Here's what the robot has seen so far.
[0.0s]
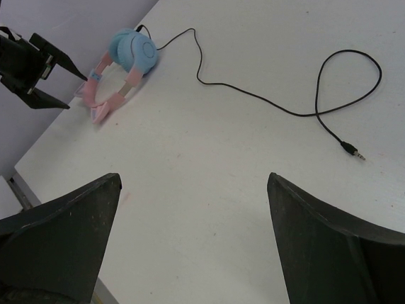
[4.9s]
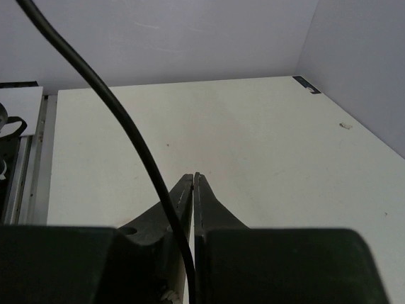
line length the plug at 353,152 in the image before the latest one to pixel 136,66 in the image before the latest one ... 43.5 centimeters.
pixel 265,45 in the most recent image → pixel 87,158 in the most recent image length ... 58.8 centimeters.
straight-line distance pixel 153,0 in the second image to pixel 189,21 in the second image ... 9.9 centimeters.
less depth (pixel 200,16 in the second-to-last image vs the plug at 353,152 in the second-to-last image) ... The plug at 353,152 in the second-to-last image.
